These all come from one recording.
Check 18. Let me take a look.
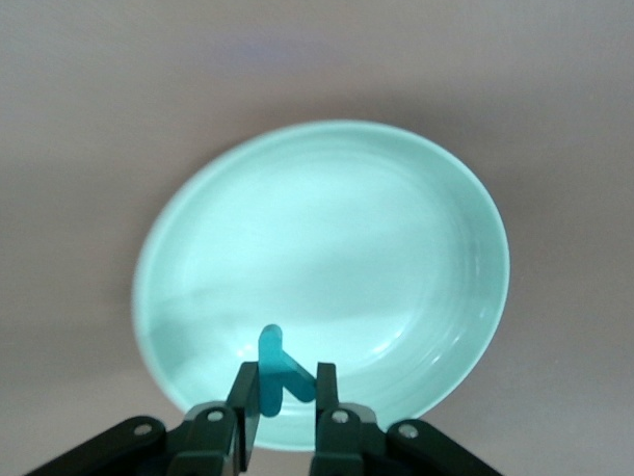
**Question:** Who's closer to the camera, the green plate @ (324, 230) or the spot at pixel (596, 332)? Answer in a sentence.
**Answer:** Measured from the camera, the closer of the green plate @ (324, 230) and the spot at pixel (596, 332) is the green plate @ (324, 230).

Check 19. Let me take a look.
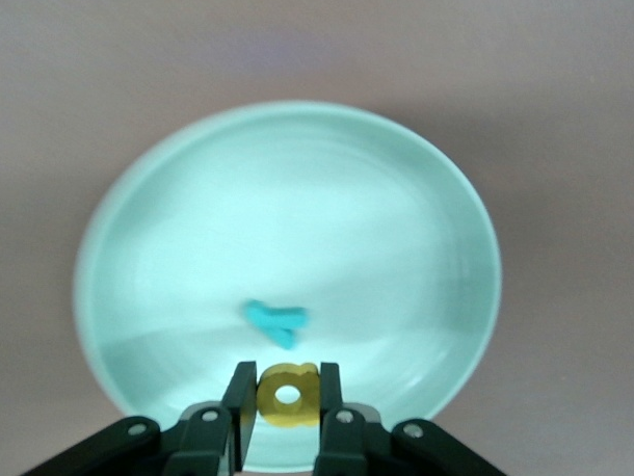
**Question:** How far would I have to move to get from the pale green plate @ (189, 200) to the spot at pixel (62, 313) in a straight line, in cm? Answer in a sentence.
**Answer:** The 3D distance between the pale green plate @ (189, 200) and the spot at pixel (62, 313) comes to 9.4 centimetres.

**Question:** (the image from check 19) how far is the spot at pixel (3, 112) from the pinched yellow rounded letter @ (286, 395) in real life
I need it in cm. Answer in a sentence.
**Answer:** A straight line from the pinched yellow rounded letter @ (286, 395) to the spot at pixel (3, 112) would be 16.8 centimetres long.

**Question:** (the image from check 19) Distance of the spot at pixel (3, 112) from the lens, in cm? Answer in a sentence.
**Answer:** From where the picture was taken, the spot at pixel (3, 112) is about 17.0 centimetres away.

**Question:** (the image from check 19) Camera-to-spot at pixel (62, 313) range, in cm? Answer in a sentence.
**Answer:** From the lens, the spot at pixel (62, 313) is about 20.4 centimetres away.

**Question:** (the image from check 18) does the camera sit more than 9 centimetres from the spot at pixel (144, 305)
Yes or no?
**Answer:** yes

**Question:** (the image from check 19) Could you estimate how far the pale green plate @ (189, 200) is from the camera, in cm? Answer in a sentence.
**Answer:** The range from the camera to the pale green plate @ (189, 200) is 18.3 centimetres.

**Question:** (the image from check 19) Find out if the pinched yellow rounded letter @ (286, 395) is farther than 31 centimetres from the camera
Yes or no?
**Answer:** no

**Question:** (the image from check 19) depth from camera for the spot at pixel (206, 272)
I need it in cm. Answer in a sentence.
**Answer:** The estimated depth of the spot at pixel (206, 272) from the camera is 20.0 centimetres.

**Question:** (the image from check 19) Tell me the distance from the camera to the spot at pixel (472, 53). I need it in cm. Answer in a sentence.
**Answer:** The z-distance from the camera to the spot at pixel (472, 53) is 18.4 centimetres.

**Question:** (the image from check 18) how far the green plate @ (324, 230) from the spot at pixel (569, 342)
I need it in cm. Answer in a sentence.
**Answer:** Going straight from the green plate @ (324, 230) to the spot at pixel (569, 342) covers 20.5 centimetres.

